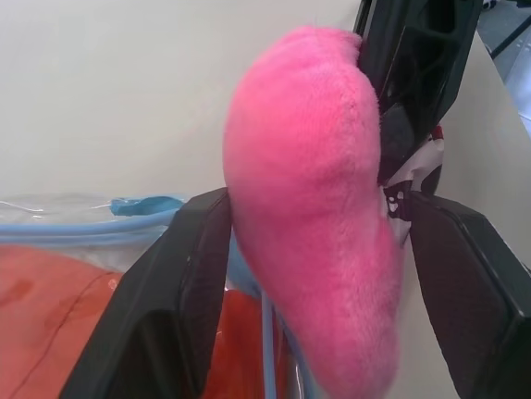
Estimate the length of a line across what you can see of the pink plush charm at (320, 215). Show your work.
Physical span ~ 3.8 cm
Opposite edges: (235, 229), (382, 206)
Apparent span = sqrt((382 - 235)**2 + (229 - 206)**2) = 149 px
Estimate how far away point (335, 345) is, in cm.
7.8
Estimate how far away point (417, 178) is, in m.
0.10
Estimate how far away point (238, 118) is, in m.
0.09
